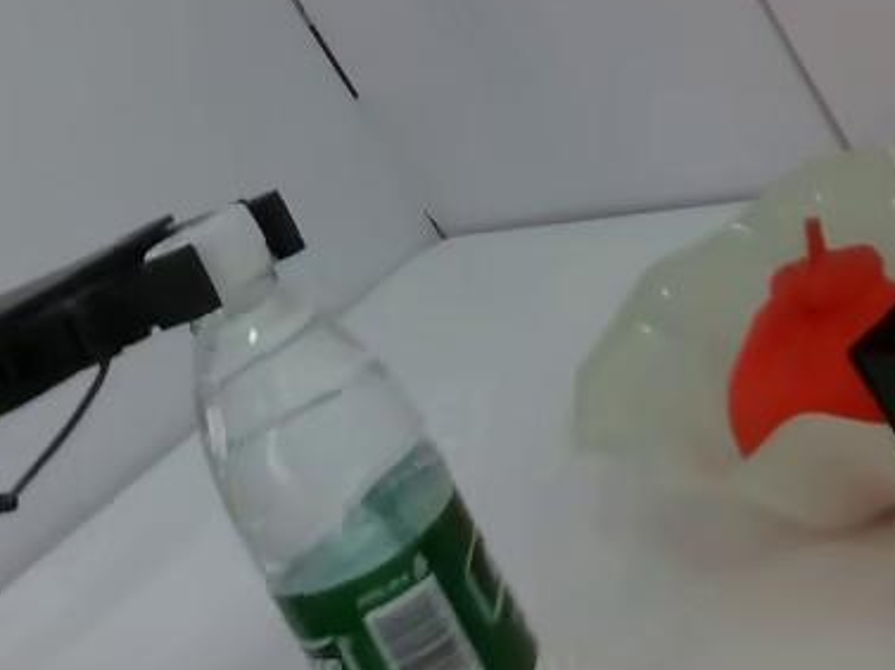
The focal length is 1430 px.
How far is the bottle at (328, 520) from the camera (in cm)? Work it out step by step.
Physical span ≈ 5.8 cm
Opposite edges: (255, 559), (443, 462)
Span in the image = √((443 − 255)² + (559 − 462)²) = 212 px
Depth = focal length × physical span / span in the image = 1430 × 5.8 / 212 = 39.1 cm
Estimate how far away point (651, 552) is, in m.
0.516
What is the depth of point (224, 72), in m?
1.007
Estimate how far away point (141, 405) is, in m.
0.973
